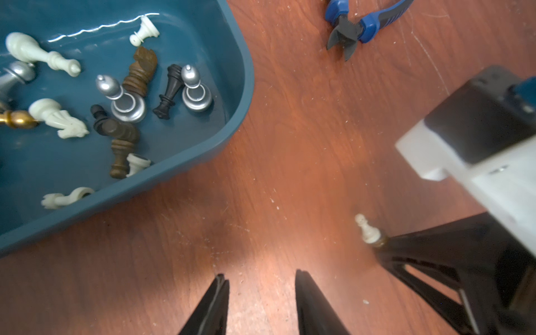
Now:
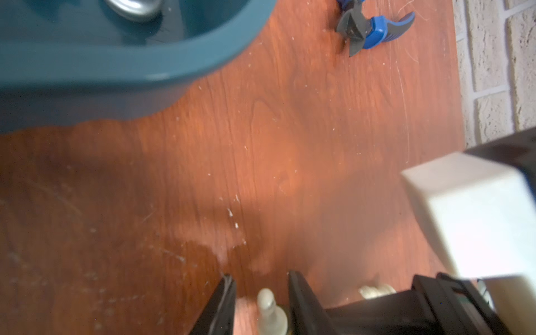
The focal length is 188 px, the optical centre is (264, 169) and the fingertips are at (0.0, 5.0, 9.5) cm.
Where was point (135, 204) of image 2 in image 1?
[219, 203]
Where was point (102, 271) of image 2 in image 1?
[211, 238]
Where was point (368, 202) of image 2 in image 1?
[402, 174]
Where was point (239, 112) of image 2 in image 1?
[266, 136]
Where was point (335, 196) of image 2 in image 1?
[360, 174]
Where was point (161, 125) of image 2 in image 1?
[223, 158]
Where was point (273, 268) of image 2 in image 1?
[311, 232]
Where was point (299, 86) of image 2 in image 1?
[307, 101]
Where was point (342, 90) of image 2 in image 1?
[349, 86]
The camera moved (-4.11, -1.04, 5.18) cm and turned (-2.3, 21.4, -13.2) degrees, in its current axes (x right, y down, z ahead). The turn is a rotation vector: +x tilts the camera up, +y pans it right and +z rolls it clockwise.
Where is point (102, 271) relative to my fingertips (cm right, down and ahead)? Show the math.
Match in image 1: (211, 238)
Lens distortion: small
Corrected for the turn = (211, 238) rotated by (2.3, -21.4, 13.2) degrees = (105, 218)
Shift in y = 218 - 271 = -53 px
Pixels from centre = 218 - 169 = 49 px
Depth = (focal length * move down - pixels from centre * move ahead) / shift = (188 * (-1.04) - 49 * 5.18) / (-53) = (-195.52 - 253.82) / (-53) = -449.34 / (-53) = 8.5 cm
Right of the camera ~ -7.4 cm
Down from the camera ~ 4.3 cm
Offset = (right, down, depth) - fingertips = (-7.4, 4.3, 8.5) - (0.0, 5.0, 9.5) = (-7.4, -0.7, -1.0) cm
If I closed now, would that point be between the fingertips? no
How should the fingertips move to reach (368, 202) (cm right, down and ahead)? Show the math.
Match in image 1: (402, 174)
Lens distortion: small
Corrected for the turn = (402, 174) rotated by (2.3, -21.4, 13.2) degrees = (311, 185)
Shift in x = 311 - 368 = -57 px
Pixels from centre = 311 - 264 = 47 px
Depth = (focal length * move right - pixels from centre * move ahead) / shift = (188 * (-4.11) - 47 * 5.18) / (-57) = (-772.68 - 243.46) / (-57) = -1016.14 / (-57) = 17.8 cm
Right of the camera = (x - centre x) * depth / focal length = (368 - 264) * 17.8 / 188 = 9.8 cm
Down from the camera = (y - centre y) * depth / focal length = (202 - 169) * 17.8 / 188 = 3.1 cm
Offset = (right, down, depth) - fingertips = (9.8, 3.1, 17.8) - (0.0, 5.0, 9.5) = (9.8, -1.9, 8.3) cm
If I closed now, would that point be between the fingertips? no
